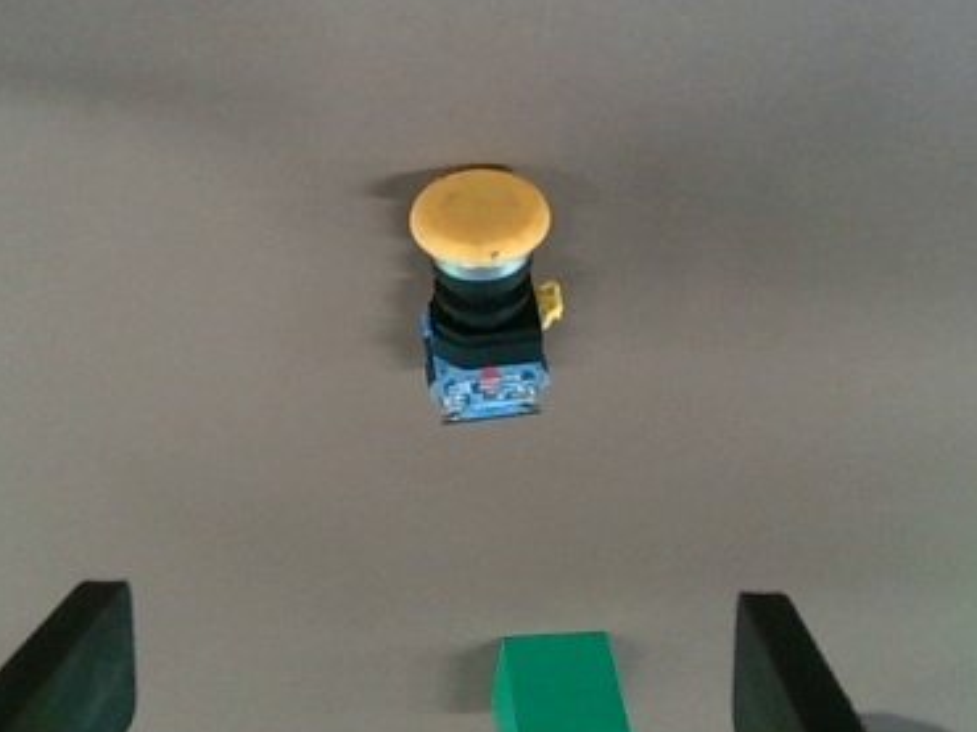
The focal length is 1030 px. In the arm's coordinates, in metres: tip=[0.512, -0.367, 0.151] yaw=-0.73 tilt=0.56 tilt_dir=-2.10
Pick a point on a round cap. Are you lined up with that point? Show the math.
Round cap: at (476, 215)
Spot straight below the gripper: (386, 153)
Gap right in the image ≈ 0.022 m
Gap up in the image ≈ -0.010 m
Image right, in the arm's axes = (cos(yaw), sin(yaw)) = (cos(-0.73), sin(-0.73)) = (0.745, -0.667)
Image up, in the arm's axes = (-sin(yaw), cos(yaw)) = (0.667, 0.745)
Move = gap right · image right + gap up · image up = 0.022 · (0.745, -0.667) + (-0.010) · (0.667, 0.745) = (0.010, -0.022) m
Target = tip + move = (0.512, -0.367) + (0.010, -0.022) = (0.522, -0.389) m
Distance to move = √(0.010² + (-0.022)²) = 0.024 m
Lined up (within 0.02 m)? 0.024 ≥ 0.02, so no
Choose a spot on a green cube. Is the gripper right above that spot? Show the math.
Green cube: at (563, 730)
Spot straight below the gripper: (386, 153)
Gap right in the image ≈ 0.048 m
Gap up in the image ≈ -0.264 m
Image right, in the arm's axes = (cos(yaw), sin(yaw)) = (cos(-0.73), sin(-0.73)) = (0.745, -0.667)
Image up, in the arm's axes = (-sin(yaw), cos(yaw)) = (0.667, 0.745)
Move = gap right · image right + gap up · image up = 0.048 · (0.745, -0.667) + (-0.264) · (0.667, 0.745) = (-0.140, -0.229) m
Target = tip + move = (0.512, -0.367) + (-0.140, -0.229) = (0.372, -0.596) m
Distance to move = √((-0.140)² + (-0.229)²) = 0.268 m
Lined up (within 0.02 m)? 0.268 ≥ 0.02, so no
